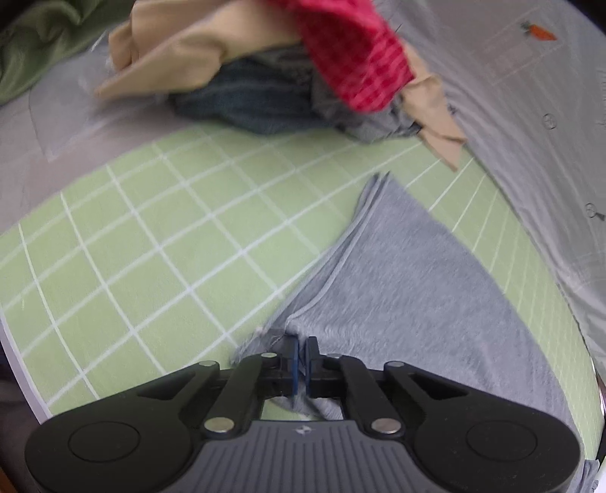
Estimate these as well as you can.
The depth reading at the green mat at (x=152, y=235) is 18 centimetres.
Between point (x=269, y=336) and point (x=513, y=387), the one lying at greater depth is point (x=513, y=387).
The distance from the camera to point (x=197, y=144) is 22 centimetres.
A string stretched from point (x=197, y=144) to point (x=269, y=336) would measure 18 centimetres.
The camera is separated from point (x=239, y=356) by 16 centimetres.
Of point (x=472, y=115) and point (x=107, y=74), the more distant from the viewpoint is point (x=472, y=115).
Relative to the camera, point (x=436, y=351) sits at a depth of 22 centimetres.
